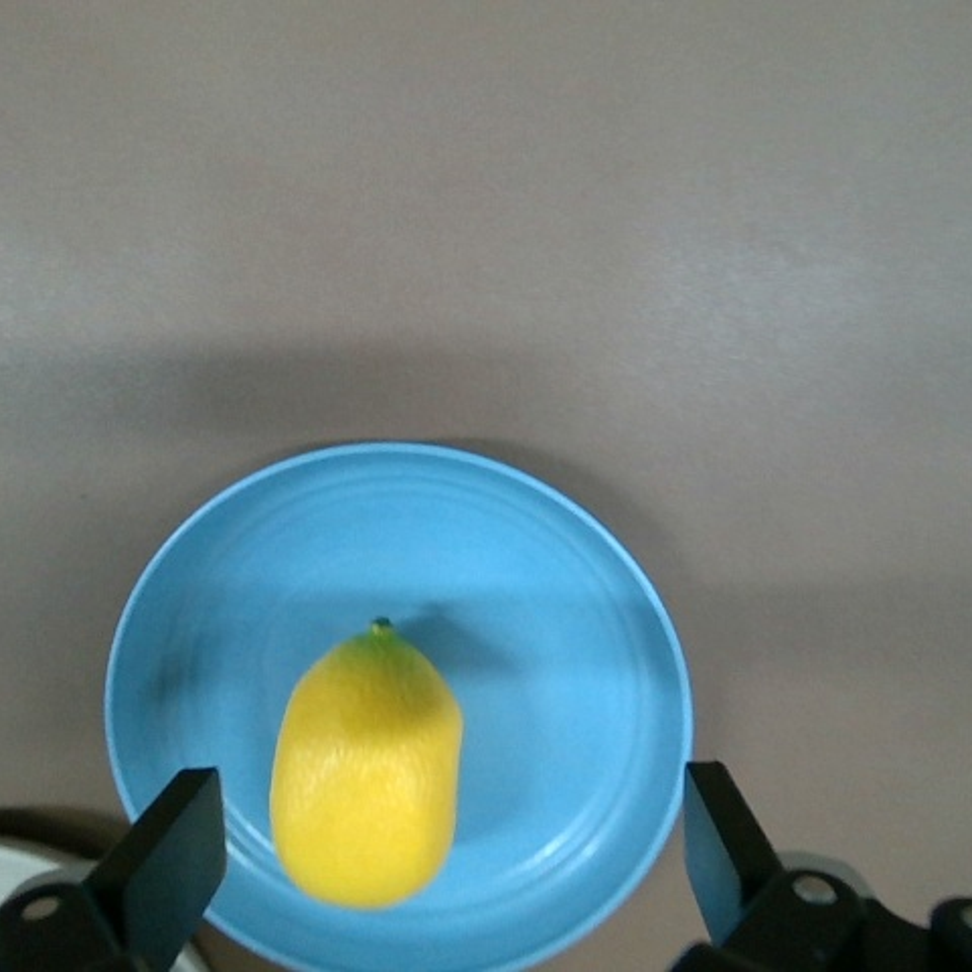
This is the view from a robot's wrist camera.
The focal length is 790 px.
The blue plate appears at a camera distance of two hundred seventy-four millimetres.
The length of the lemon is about eighty-four millimetres.
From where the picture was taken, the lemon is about two hundred twenty-three millimetres away.
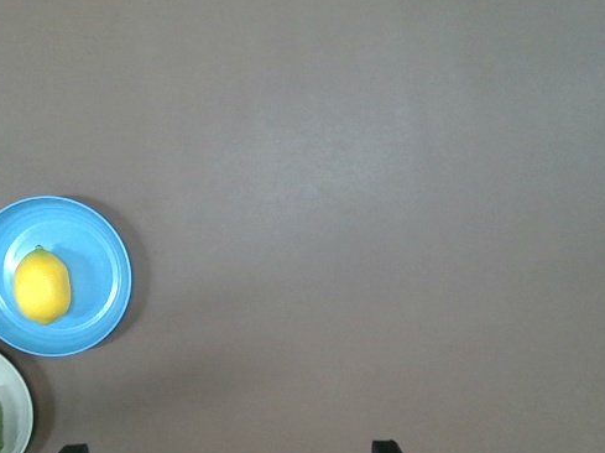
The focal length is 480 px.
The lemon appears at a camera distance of five hundred forty-two millimetres.
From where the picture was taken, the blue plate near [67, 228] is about five hundred ninety-four millimetres away.
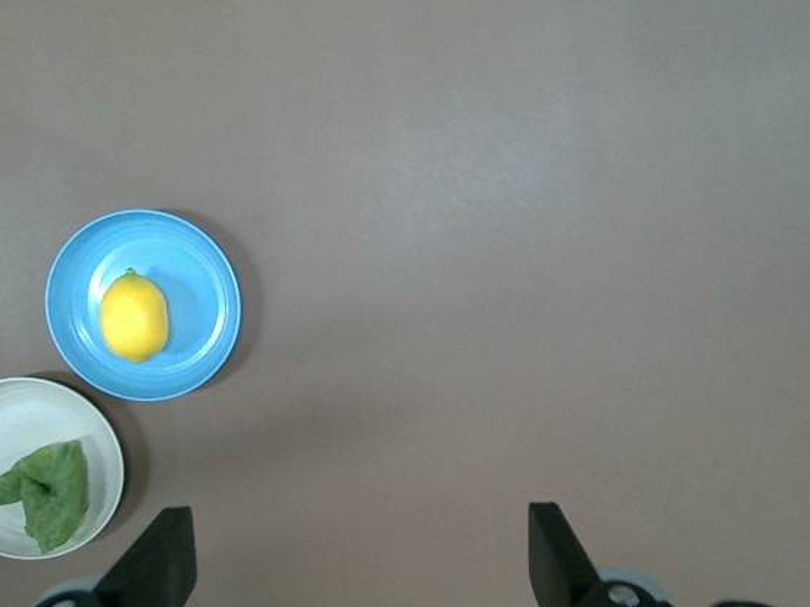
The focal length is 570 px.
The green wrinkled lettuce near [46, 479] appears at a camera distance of five hundred eighty-eight millimetres.
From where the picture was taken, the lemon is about five hundred thirty-nine millimetres away.
